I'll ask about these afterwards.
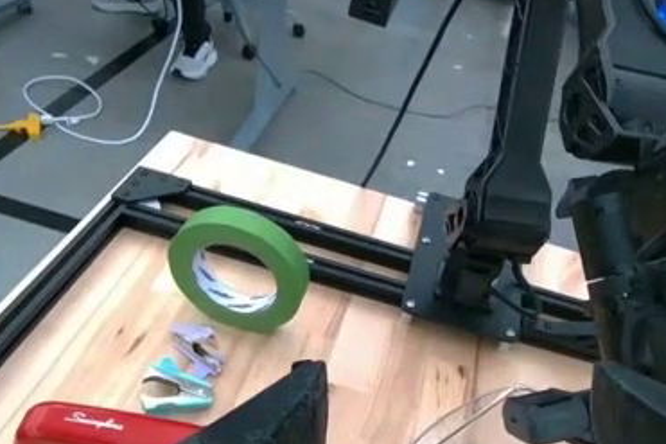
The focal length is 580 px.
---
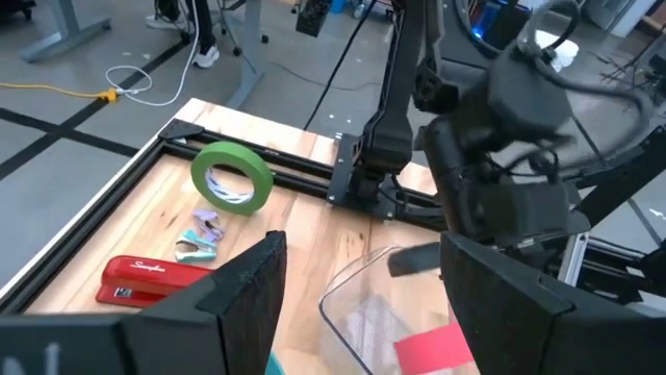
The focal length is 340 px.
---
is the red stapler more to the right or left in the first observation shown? Left
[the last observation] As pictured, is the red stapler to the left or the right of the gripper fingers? Left
